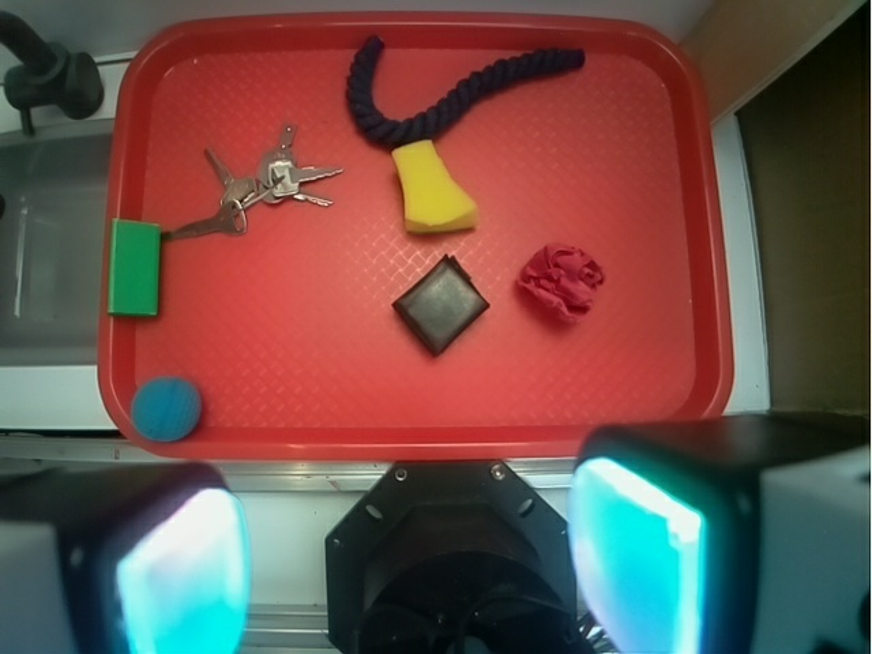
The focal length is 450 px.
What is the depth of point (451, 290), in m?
0.274
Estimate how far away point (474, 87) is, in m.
0.303
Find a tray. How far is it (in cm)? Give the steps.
Location: (592, 160)
Edge pixels: (203, 237), (721, 237)
Span in the image = 721 − 203 = 518 px
True span ≈ 35.5 cm
Distance = focal length × true span / span in the image = 450 × 35.5 / 518 = 30.8 cm
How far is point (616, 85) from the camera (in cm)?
31.9
